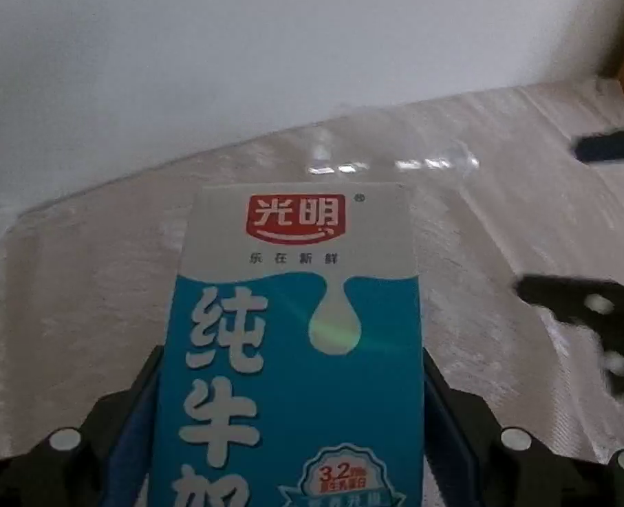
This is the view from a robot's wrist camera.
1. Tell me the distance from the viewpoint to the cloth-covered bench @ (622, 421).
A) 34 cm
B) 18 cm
B
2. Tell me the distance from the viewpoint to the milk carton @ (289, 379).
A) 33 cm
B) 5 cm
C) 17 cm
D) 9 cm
D
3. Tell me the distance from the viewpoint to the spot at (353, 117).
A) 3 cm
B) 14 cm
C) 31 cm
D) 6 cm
C
